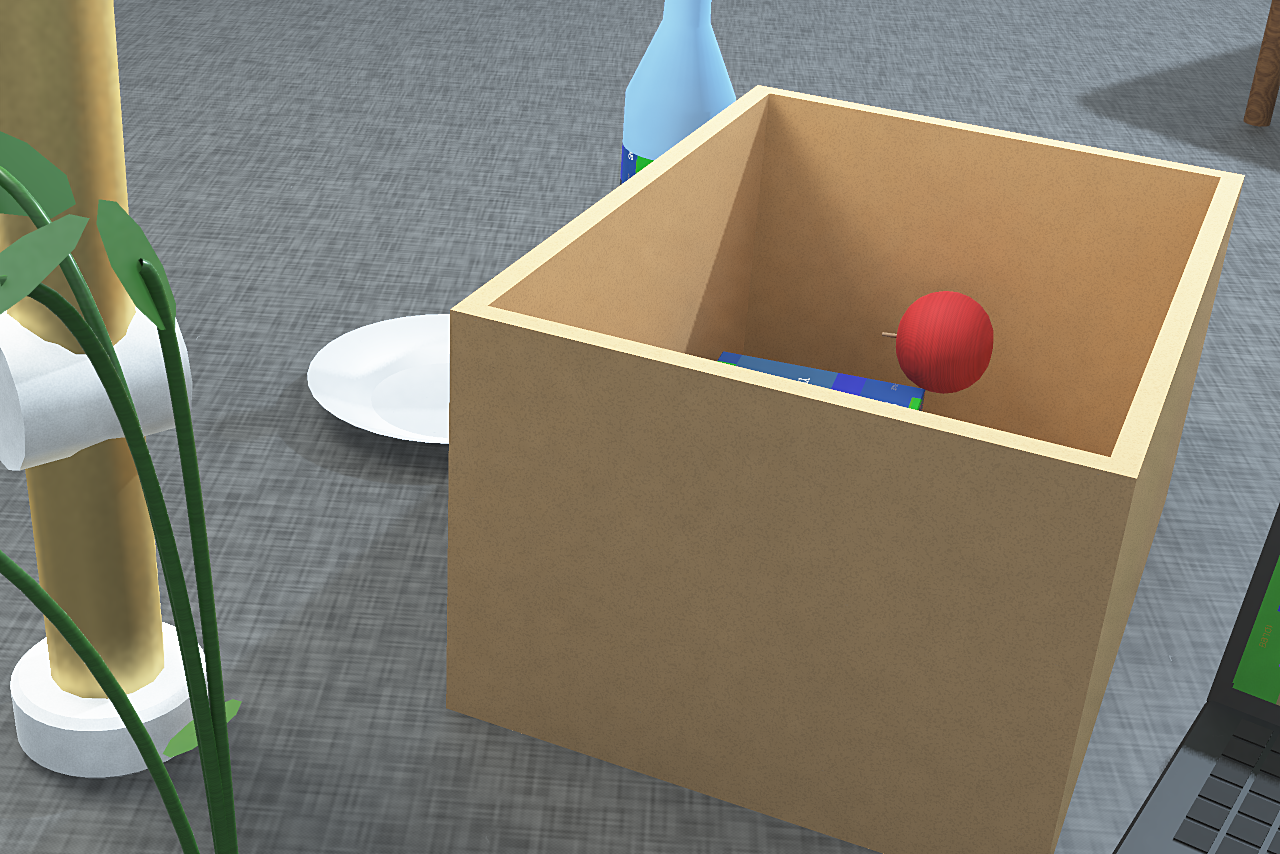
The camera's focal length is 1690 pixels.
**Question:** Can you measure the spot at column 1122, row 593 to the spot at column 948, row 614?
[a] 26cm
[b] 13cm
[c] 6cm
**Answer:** [b]

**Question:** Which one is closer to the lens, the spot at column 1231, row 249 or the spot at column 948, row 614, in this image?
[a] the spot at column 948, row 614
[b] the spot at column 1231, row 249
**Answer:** [a]

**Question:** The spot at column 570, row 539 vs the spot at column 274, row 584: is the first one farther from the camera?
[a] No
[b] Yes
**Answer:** [a]

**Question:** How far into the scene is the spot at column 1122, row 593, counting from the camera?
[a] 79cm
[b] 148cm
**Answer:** [a]

